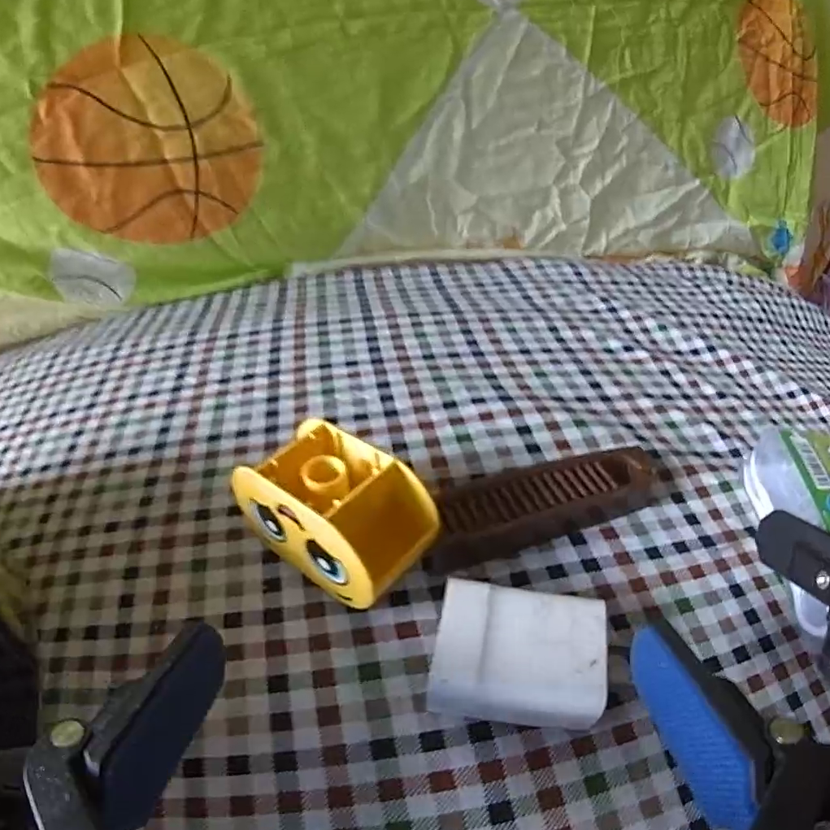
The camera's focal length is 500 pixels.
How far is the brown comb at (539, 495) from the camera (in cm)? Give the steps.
Actual size ≈ 2.9 cm
Edge pixels: (531, 466), (552, 540)
Apparent size = sqrt((552 - 531)^2 + (540 - 466)^2) = 77 px
Depth = focal length * actual size / apparent size = 500 * 2.9 / 77 = 18.8 cm
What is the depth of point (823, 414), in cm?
25.1
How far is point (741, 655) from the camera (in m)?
0.14
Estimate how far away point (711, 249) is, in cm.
39.3
